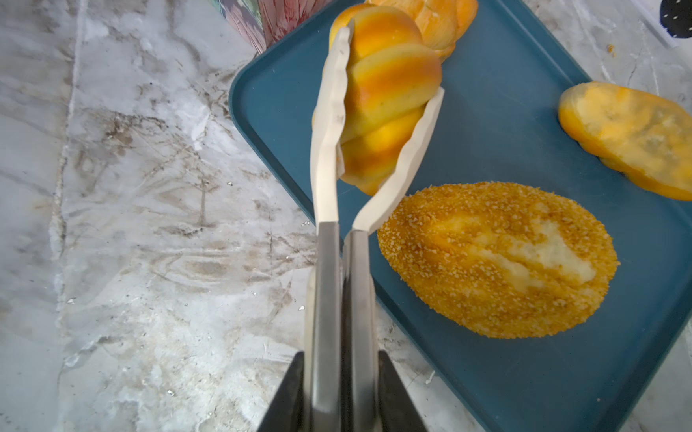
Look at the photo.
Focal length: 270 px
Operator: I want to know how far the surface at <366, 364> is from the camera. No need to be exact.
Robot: 7 cm
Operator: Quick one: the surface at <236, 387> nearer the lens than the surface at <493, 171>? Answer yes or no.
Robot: Yes
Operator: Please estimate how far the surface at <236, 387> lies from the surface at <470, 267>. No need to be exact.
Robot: 17 cm
